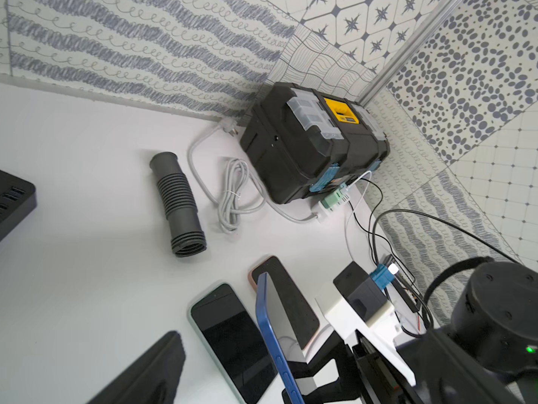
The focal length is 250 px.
Looking down the gripper's axis, the fingertips are behind the phone seen at (231,335) by 0.176 m.
Looking down the gripper's axis, the fingertips are behind the toolbox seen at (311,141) by 0.419 m.
Looking down the gripper's axis, the fingertips are behind the black power strip by 0.183 m.
With respect to the gripper tips, the lateral displacement of the phone seen at (231,335) is 0.101 m to the left.
The lateral move that lines the hand up with the black power strip is 0.323 m to the left.
Horizontally, the toolbox is offset from the gripper to the right.
